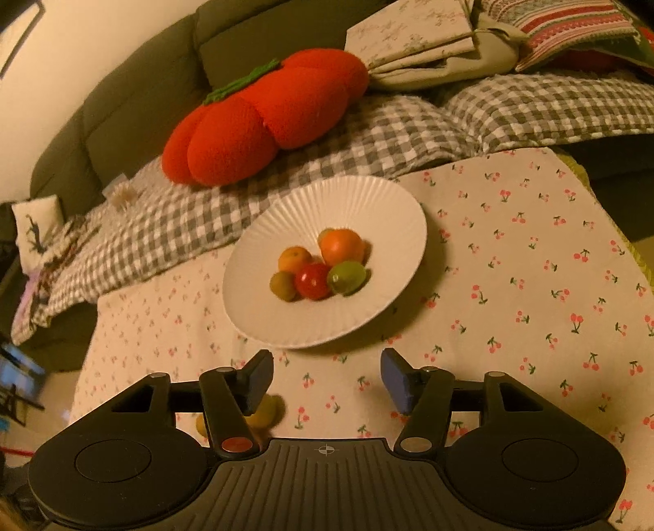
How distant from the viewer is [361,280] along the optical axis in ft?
0.86

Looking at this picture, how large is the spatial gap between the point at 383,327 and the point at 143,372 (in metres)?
0.31

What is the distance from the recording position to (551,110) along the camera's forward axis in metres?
0.28

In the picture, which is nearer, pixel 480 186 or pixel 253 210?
pixel 480 186

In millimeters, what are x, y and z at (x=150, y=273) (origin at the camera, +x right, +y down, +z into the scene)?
(-298, -15, 453)

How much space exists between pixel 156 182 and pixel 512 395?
29.49 inches

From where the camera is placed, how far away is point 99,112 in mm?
748

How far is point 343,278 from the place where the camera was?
0.26 m

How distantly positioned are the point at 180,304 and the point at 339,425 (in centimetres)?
28.3

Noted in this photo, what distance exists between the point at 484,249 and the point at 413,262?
0.08m

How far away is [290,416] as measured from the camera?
236mm

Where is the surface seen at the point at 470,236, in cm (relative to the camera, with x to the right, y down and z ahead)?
(13.8, -4.5, 27.3)

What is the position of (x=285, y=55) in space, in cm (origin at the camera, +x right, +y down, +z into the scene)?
(-11.4, -60.5, 64.3)

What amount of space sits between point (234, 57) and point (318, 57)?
1.626ft

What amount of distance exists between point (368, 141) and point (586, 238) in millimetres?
284

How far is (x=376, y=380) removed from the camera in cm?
22.6

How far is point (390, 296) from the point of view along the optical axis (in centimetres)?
22.5

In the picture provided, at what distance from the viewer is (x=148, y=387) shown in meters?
0.08

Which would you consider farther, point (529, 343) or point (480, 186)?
point (480, 186)

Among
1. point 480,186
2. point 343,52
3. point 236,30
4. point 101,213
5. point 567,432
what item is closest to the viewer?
point 567,432

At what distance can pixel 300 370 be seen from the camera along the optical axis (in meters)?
0.26

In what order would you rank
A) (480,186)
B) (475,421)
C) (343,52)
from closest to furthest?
(475,421) → (480,186) → (343,52)

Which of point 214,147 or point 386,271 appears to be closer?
point 386,271
